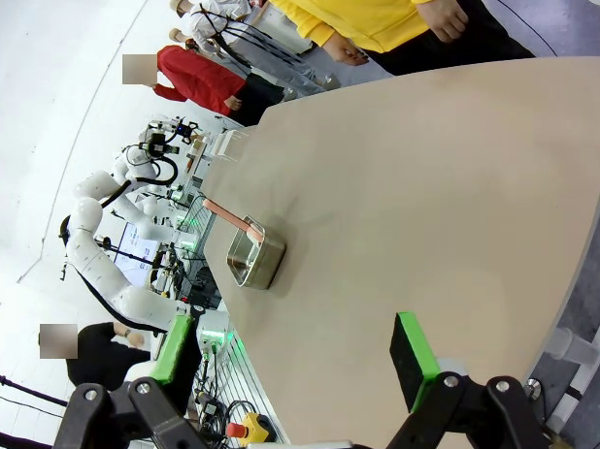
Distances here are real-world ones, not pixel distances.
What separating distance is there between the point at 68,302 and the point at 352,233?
179.55 inches

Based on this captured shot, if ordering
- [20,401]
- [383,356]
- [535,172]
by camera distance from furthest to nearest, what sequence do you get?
[20,401], [383,356], [535,172]

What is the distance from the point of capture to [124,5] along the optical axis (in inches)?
142.80

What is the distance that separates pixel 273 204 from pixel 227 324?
55.3cm

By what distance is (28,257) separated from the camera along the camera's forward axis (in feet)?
12.792

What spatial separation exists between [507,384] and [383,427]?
0.308 m

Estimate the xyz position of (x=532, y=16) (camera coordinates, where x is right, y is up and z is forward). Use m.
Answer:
(1.179, 1.065, 1.286)

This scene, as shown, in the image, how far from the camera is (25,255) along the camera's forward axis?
3.876 m

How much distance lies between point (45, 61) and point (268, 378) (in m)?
5.012

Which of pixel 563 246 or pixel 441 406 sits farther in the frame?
pixel 563 246

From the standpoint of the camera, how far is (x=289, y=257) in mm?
672

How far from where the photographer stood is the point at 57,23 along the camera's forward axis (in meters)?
3.357

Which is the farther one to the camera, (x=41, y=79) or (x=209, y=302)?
(x=41, y=79)

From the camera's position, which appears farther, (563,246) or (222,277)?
(222,277)

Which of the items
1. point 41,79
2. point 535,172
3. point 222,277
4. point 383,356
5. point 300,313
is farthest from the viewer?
point 41,79

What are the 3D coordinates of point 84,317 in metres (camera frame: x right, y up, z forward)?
(-2.697, -1.155, 3.743)

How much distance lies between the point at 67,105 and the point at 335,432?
484.9 cm

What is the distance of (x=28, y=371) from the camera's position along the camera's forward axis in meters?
2.565

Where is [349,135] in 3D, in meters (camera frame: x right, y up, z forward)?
(0.092, 0.169, 0.649)

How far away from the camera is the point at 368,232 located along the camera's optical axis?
495mm

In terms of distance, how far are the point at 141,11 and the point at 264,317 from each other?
475.8 centimetres

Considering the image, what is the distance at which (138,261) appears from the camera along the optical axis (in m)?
3.404

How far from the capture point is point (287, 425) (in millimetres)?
475
